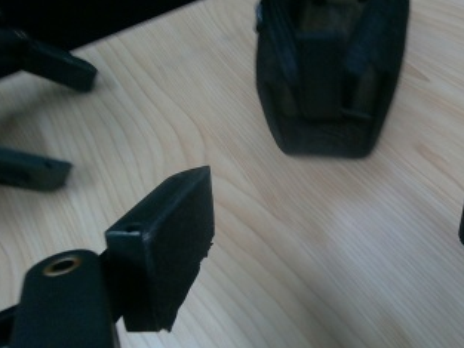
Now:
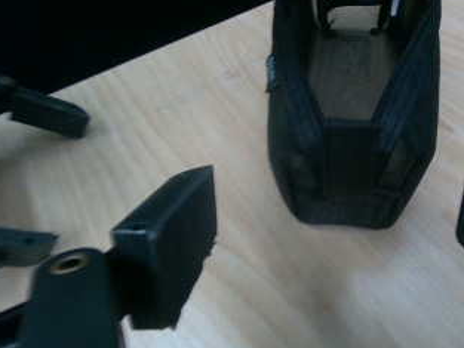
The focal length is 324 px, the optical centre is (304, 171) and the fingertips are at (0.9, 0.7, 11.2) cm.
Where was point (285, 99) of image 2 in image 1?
[269, 31]
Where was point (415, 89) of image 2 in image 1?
[383, 21]
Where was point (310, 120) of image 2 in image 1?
[291, 48]
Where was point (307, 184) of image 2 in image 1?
[290, 110]
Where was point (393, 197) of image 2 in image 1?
[366, 123]
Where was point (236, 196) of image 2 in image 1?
[230, 135]
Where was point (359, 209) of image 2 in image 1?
[337, 138]
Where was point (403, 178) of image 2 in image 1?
[374, 99]
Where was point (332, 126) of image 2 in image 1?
[304, 38]
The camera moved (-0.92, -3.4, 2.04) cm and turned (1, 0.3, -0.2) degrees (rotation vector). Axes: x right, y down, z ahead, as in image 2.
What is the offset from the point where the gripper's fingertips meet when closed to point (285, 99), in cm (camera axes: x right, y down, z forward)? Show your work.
Match in image 1: (269, 31)
Lens distortion: small
Corrected for the turn = (269, 31) rotated by (-1, -0.3, 0.2) degrees = (268, 37)
Parallax in y = 37 - 99 = -62 px
Pixels from centre = 37 - 171 = -134 px
Depth = (focal length * move down - pixels from centre * move ahead) / parallax = (324 * (-3.4) - (-134) * 2.04) / (-62) = (-1101.6 - (-273.36)) / (-62) = -828.24 / (-62) = 13.4 cm
Right of the camera = (x - centre x) * depth / focal length = (285 - 304) * 13.4 / 324 = -0.8 cm
Down from the camera = (y - centre y) * depth / focal length = (99 - 171) * 13.4 / 324 = -3.0 cm
Offset = (right, down, depth) - fingertips = (-0.8, -3.0, 13.4) - (0.9, 0.7, 11.2) = (-1.7, -3.7, 2.2) cm
Would closing now pinch that exact spot? no
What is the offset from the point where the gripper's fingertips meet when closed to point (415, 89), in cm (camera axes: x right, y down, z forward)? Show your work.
Match in image 1: (383, 21)
Lens distortion: small
Corrected for the turn = (383, 21) rotated by (-1, -0.3, 0.2) degrees = (381, 28)
Parallax in y = 28 - 89 = -61 px
Pixels from centre = 28 - 171 = -143 px
Depth = (focal length * move down - pixels from centre * move ahead) / parallax = (324 * (-3.4) - (-143) * 2.04) / (-61) = (-1101.6 - (-291.72)) / (-61) = -809.88 / (-61) = 13.3 cm
Right of the camera = (x - centre x) * depth / focal length = (415 - 304) * 13.3 / 324 = 4.6 cm
Down from the camera = (y - centre y) * depth / focal length = (89 - 171) * 13.3 / 324 = -3.4 cm
Offset = (right, down, depth) - fingertips = (4.6, -3.4, 13.3) - (0.9, 0.7, 11.2) = (3.7, -4.1, 2.1) cm
Would closing now pinch that exact spot? no
